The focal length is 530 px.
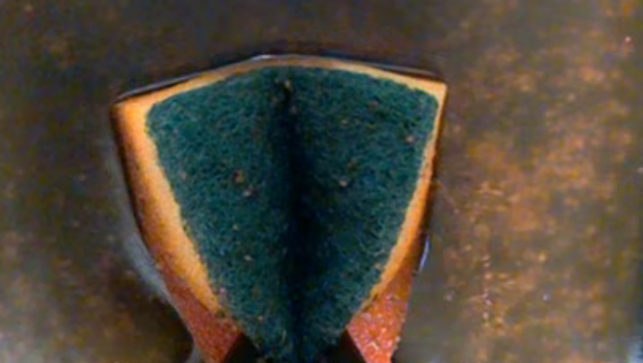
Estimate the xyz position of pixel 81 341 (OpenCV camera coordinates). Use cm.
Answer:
(-4.9, 3.2, 10.4)

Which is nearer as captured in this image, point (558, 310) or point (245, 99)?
point (245, 99)

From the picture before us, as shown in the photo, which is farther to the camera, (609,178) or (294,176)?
(609,178)

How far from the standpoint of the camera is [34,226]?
0.325 ft

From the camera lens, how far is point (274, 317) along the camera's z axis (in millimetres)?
79

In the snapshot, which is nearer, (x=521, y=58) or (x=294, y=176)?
(x=294, y=176)

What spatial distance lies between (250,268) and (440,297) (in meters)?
0.049

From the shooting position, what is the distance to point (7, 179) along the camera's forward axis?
9.7 centimetres

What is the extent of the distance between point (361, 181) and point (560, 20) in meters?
0.057

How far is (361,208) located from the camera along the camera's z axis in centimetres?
8.3

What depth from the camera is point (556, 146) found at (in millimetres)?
109

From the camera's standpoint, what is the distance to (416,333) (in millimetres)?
112

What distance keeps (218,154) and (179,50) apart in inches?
1.11

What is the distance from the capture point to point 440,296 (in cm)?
11.1

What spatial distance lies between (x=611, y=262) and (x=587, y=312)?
0.039 feet

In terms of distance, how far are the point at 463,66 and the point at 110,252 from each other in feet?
0.258

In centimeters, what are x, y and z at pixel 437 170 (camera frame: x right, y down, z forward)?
(2.3, -0.2, 10.7)

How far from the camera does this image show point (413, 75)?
0.339 feet

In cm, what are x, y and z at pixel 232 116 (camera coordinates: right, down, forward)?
(-1.4, -1.0, 8.2)

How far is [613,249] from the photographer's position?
0.114 meters

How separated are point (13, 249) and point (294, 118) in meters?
0.062
